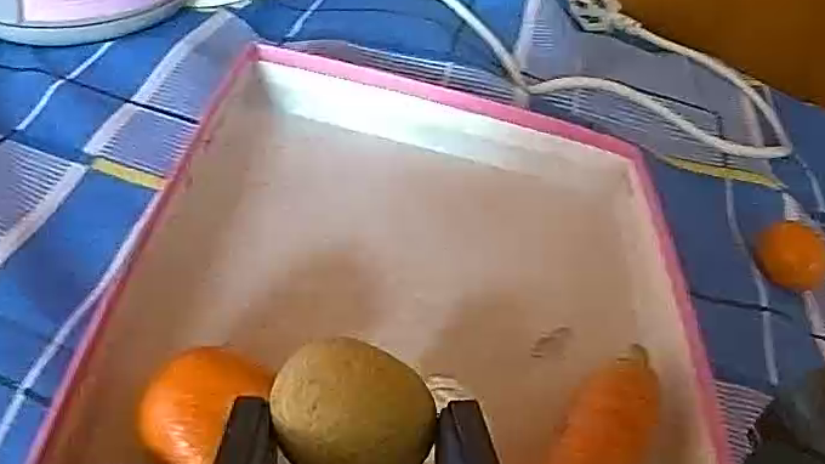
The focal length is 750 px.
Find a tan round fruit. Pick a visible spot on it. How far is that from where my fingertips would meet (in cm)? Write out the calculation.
Where the fingertips would meet: at (350, 417), depth ~ 13.1 cm
Tan round fruit: at (354, 416), depth ~ 11.0 cm
Ahead = object depth - fingertip depth = 11.0 - 13.1 = -2.1 cm
Right of the fingertips ~ 0.1 cm
Down from the fingertips ~ -0.6 cm
Total distance = sqrt(ahead**2 + right**2 + down**2) = sqrt((-2.1)**2 + 0.1**2 + (-0.6)**2) = 2.2 cm
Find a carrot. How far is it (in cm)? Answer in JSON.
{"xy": [603, 437], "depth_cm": 20.4}
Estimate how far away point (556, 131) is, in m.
0.333
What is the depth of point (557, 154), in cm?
33.5
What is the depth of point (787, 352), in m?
0.294
